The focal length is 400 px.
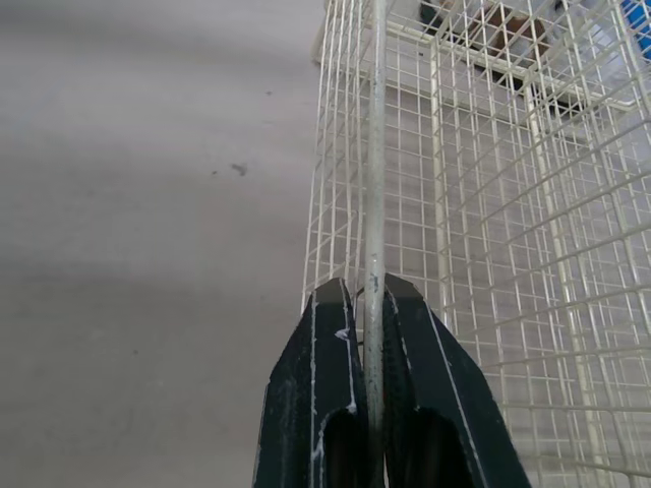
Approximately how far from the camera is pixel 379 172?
0.085 metres

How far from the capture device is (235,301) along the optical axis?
16.1cm

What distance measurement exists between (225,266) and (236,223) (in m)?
0.020

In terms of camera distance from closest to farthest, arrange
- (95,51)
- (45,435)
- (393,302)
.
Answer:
(393,302) → (45,435) → (95,51)

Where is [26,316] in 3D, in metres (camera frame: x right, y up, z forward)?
(-0.103, -0.024, 0.139)

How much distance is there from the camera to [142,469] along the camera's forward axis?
0.134 m

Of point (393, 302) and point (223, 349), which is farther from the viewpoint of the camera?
point (223, 349)

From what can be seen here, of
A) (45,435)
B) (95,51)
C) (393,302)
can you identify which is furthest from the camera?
(95,51)

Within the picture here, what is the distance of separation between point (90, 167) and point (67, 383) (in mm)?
84

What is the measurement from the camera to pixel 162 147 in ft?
0.572

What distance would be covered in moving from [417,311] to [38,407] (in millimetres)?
132

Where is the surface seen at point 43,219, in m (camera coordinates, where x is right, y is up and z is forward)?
(-0.106, 0.011, 0.151)

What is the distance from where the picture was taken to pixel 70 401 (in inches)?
5.30

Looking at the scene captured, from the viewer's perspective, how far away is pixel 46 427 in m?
0.130

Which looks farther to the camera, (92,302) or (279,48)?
(279,48)

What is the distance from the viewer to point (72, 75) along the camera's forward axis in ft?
0.569

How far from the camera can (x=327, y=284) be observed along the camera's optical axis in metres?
0.082

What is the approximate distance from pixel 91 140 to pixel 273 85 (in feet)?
0.292

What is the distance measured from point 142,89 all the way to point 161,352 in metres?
0.118

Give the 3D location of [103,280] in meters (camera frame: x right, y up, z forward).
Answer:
(-0.083, -0.012, 0.150)

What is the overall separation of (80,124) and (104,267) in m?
0.065

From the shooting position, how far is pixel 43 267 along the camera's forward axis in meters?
0.146

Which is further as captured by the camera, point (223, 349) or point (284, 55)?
point (284, 55)
